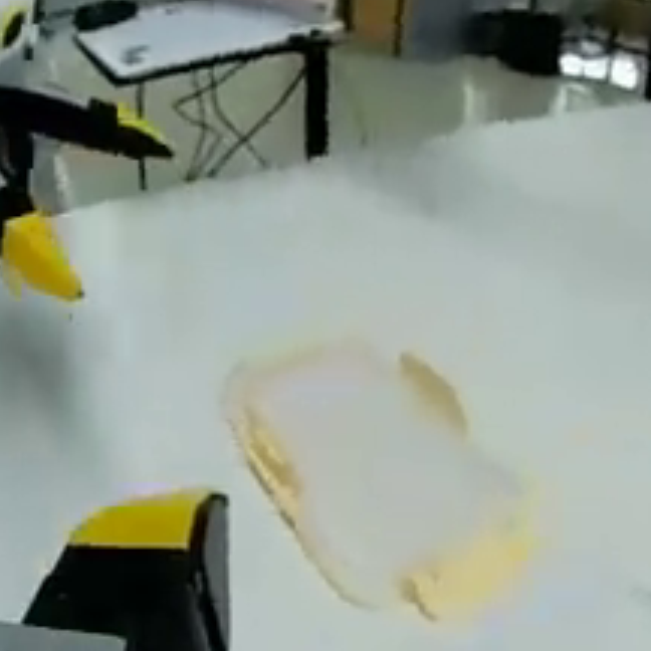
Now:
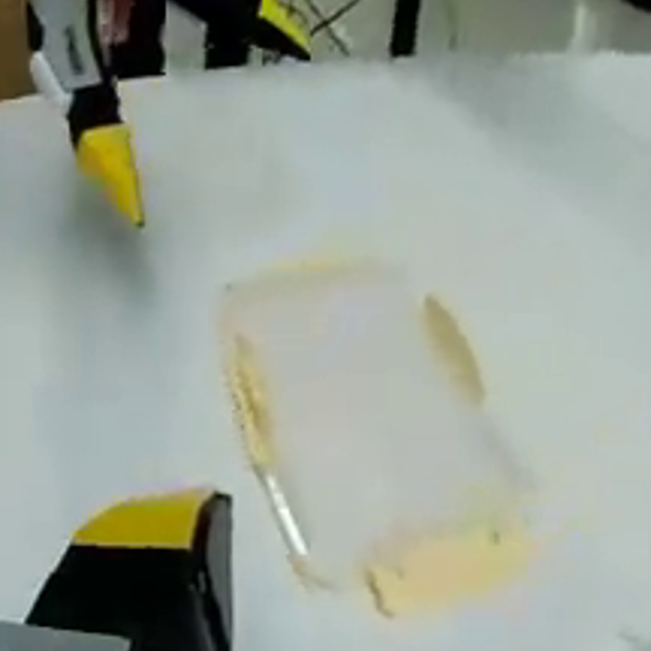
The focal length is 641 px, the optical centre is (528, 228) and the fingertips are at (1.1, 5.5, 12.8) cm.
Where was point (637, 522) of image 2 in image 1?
[629, 506]
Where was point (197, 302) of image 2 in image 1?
[197, 393]
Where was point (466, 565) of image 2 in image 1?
[489, 565]
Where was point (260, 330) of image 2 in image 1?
[267, 401]
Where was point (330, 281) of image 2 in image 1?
[312, 357]
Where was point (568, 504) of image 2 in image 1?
[564, 503]
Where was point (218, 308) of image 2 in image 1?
[217, 397]
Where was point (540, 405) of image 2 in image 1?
[521, 426]
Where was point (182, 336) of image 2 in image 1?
[189, 423]
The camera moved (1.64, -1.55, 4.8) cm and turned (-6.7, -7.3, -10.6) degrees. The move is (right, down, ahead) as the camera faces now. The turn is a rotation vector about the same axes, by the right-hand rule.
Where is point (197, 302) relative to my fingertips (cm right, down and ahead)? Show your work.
Same point in image 1: (197, 393)
Lens distortion: too large to triangulate
Depth ≈ 30.9 cm
Right of the camera ≈ -17.8 cm
Down from the camera ≈ 4.0 cm
Offset = (right, down, depth) − fingertips = (-17.8, 4.0, 30.9) − (1.1, 5.5, 12.8) = (-18.9, -1.5, 18.1) cm
Would closing now pinch that exact spot? no
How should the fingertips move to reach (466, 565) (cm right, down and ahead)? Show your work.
Same point in image 1: (489, 565)
Lens distortion: large, but it mostly cancels out here
Corrected for the turn = (489, 565) rotated by (6.7, 7.3, 10.6) degrees = (519, 469)
Shift in y = 469 − 565 = -96 px
Pixels from centre = 469 − 228 = 241 px
Depth = (focal length × move down − pixels from centre × move ahead) / shift = (641 × (-1.55) − 241 × 4.8) / (-96) = (-993.55 − 1156.8) / (-96) = -2150.35 / (-96) = 22.4 cm
Right of the camera ≈ -2.4 cm
Down from the camera ≈ 13.2 cm
Offset = (right, down, depth) − fingertips = (-2.4, 13.2, 22.4) − (1.1, 5.5, 12.8) = (-3.5, 7.7, 9.6) cm
Would closing now pinch that exact spot? no
